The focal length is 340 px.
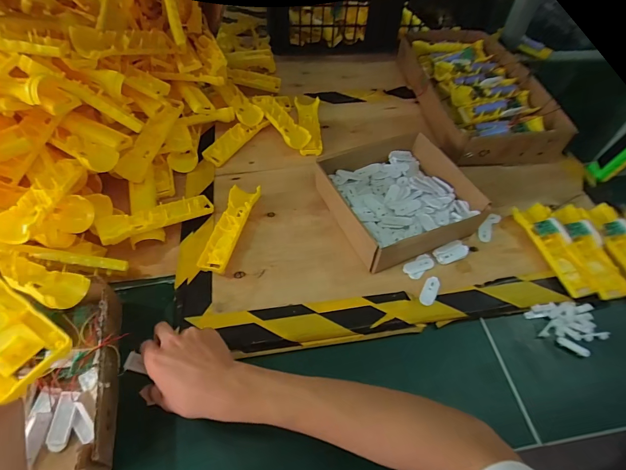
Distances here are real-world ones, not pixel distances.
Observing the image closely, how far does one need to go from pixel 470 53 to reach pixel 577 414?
1198 mm

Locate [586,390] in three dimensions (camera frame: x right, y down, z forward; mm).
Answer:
(838, 476, 1049)

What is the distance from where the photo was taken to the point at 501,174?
2.179 ft

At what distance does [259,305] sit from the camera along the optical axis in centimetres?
47.2

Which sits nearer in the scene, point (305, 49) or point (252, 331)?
point (252, 331)

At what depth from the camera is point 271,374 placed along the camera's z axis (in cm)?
35.2

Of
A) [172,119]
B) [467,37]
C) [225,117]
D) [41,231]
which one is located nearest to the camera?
[41,231]

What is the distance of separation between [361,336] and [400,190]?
0.259 m

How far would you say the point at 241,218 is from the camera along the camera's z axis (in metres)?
0.535

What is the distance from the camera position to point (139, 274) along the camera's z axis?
0.508m

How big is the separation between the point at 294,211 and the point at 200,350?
287 mm

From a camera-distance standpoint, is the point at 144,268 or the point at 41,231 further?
the point at 144,268

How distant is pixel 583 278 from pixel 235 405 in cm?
51.1

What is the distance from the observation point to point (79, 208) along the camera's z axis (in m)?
0.476

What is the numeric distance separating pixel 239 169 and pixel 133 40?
262 mm

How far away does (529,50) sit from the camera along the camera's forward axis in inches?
36.31

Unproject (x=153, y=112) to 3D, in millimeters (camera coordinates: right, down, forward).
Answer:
(-269, -207, 579)

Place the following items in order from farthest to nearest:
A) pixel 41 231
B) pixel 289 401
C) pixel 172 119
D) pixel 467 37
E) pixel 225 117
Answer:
1. pixel 467 37
2. pixel 225 117
3. pixel 172 119
4. pixel 41 231
5. pixel 289 401

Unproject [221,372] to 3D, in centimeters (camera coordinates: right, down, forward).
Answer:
(-9.3, 13.9, 34.7)

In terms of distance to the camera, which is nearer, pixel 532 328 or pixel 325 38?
pixel 532 328

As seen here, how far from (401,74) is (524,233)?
1.625 ft

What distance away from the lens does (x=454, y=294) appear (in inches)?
19.48

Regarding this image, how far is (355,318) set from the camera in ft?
1.529
